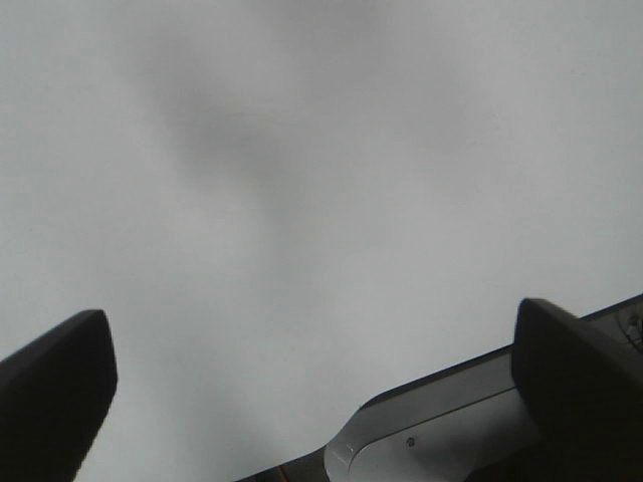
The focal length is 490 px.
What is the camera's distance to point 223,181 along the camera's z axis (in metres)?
0.294

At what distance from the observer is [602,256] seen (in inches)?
12.78

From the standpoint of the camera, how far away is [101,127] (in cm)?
28.0

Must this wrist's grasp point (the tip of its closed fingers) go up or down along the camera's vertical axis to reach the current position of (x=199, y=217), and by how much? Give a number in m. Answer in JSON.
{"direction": "up", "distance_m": 0.033}

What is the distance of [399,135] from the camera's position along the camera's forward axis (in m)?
0.295

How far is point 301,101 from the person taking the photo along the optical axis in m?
0.286

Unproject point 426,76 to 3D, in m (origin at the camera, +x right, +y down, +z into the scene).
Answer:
(0.062, -0.082, 0.288)

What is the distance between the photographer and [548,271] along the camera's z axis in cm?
32.4

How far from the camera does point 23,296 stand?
0.300 m

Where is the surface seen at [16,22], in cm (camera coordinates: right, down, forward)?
(-16.0, -10.4, 26.4)

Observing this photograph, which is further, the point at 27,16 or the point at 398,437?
the point at 398,437

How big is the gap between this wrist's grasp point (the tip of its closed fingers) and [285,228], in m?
0.186

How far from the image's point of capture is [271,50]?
10.90 inches

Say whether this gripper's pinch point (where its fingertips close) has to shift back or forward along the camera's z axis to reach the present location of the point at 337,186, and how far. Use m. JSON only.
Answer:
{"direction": "forward", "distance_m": 0.179}

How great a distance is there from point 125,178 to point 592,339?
257mm

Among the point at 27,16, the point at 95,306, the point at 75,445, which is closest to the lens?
the point at 75,445

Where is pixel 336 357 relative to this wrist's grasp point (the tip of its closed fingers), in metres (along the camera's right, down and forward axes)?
(0.011, 0.060, 0.207)

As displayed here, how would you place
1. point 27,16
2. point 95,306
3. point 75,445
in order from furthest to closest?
point 95,306 > point 27,16 > point 75,445

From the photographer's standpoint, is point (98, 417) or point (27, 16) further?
point (27, 16)

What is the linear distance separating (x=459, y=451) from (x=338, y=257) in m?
0.166

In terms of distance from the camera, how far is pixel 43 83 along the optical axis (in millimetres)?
272

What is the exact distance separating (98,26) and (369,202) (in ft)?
0.585

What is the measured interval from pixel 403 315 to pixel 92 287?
194mm

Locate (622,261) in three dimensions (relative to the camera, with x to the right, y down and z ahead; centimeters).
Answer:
(19.7, 2.8, 32.7)

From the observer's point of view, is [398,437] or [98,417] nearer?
[98,417]

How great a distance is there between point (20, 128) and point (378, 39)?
20.5cm

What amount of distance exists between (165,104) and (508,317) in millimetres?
253
